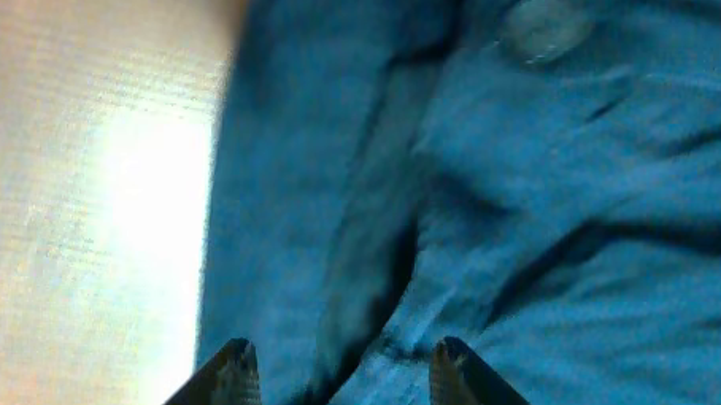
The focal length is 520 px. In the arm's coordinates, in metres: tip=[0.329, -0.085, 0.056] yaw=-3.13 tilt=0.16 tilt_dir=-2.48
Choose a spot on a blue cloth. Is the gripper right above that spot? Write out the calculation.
Blue cloth: at (596, 213)
Where the gripper would land: (315, 218)
Gap right in the image ≈ 0.083 m
Gap up in the image ≈ 0.003 m
Image right, in the arm's axes = (cos(yaw), sin(yaw)) = (cos(-3.13), sin(-3.13)) = (-1.000, -0.012)
Image up, in the arm's axes = (-sin(yaw), cos(yaw)) = (0.012, -1.000)
Move = gap right * image right + gap up * image up = 0.083 * (-1.000, -0.012) + 0.003 * (0.012, -1.000) = (-0.083, -0.004) m
Target = tip + move = (0.329, -0.085) + (-0.083, -0.004) = (0.246, -0.089) m
Length of the move = sqrt((-0.083)^2 + (-0.004)^2) = 0.083 m
Lined up (within 0.02 m)? 0.083 >= 0.02, so no
